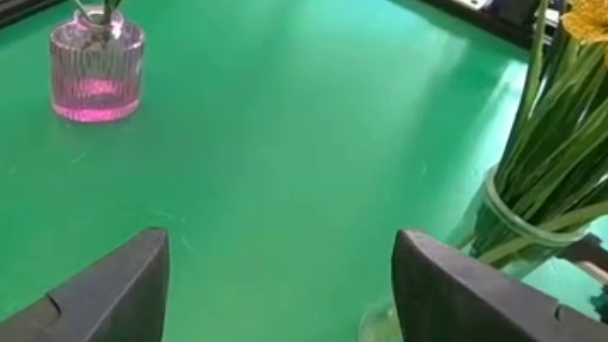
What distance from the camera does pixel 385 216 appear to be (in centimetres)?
45.6

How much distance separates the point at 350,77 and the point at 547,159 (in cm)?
36.7

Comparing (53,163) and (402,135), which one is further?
(402,135)

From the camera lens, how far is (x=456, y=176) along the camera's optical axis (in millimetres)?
517

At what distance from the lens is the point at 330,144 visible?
499 millimetres

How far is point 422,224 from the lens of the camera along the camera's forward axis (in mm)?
460

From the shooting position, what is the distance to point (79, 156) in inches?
15.60

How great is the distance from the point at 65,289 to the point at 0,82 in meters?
0.416

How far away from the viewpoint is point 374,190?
474 millimetres

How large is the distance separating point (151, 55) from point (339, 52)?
212mm

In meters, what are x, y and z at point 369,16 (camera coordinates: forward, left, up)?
(0.701, -0.078, 0.191)

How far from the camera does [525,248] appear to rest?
0.255 meters

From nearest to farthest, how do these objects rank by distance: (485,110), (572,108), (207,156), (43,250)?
(572,108)
(43,250)
(207,156)
(485,110)

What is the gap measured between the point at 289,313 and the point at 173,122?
7.50 inches

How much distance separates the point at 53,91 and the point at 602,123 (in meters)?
0.359

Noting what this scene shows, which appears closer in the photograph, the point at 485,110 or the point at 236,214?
the point at 236,214

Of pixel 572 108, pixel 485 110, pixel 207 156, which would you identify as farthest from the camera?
pixel 485 110

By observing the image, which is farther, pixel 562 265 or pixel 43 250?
pixel 562 265

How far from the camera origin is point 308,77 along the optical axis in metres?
0.565

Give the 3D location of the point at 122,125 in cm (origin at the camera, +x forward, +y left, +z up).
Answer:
(43.4, 14.8, 3.7)

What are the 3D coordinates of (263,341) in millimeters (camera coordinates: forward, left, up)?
(345, 26, -105)

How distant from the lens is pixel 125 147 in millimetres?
418

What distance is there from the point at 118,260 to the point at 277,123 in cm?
41.3
